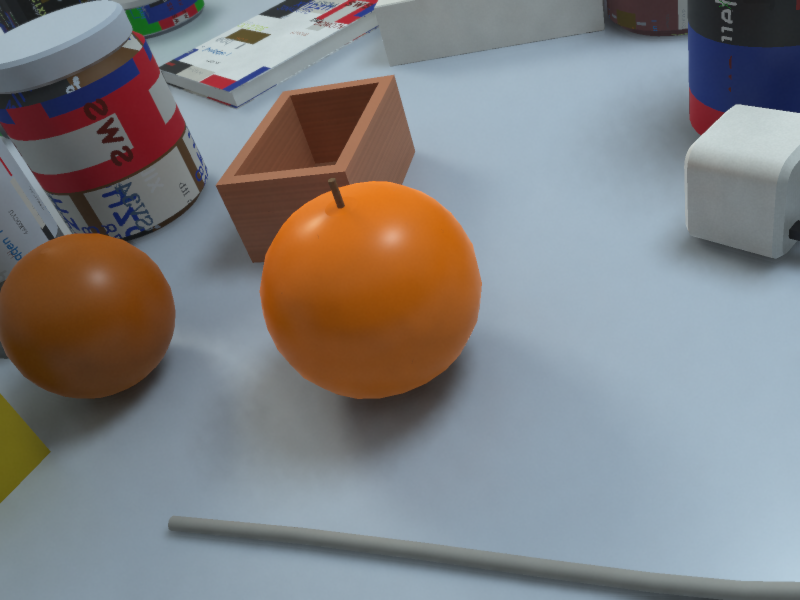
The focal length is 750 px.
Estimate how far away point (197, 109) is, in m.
0.541
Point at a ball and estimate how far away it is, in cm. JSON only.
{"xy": [86, 315], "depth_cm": 27.3}
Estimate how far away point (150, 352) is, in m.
0.294
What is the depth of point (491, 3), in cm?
46.7
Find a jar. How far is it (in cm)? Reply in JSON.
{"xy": [98, 122], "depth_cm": 37.0}
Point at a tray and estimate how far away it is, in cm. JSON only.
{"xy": [315, 142], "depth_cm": 41.3}
